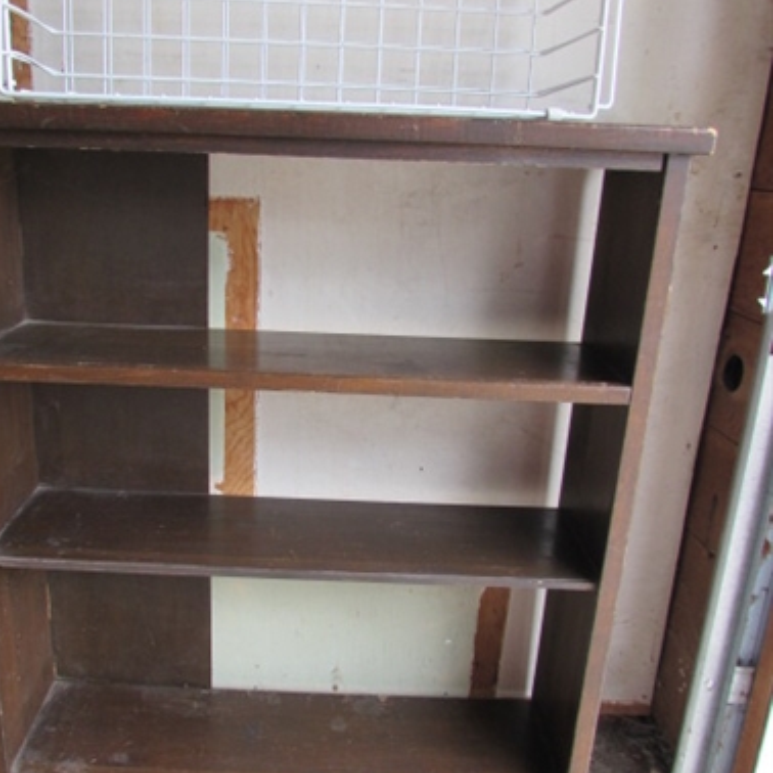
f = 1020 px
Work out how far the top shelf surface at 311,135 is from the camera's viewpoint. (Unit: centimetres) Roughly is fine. It's 101 centimetres away.
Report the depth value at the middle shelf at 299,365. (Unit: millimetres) The middle shelf at 299,365 sits about 1141 millimetres away.
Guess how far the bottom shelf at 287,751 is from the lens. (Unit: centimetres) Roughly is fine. 134 centimetres.
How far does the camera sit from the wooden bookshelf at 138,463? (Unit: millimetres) 1359 millimetres, roughly.
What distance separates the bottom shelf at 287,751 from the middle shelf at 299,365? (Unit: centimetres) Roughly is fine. ~53 centimetres
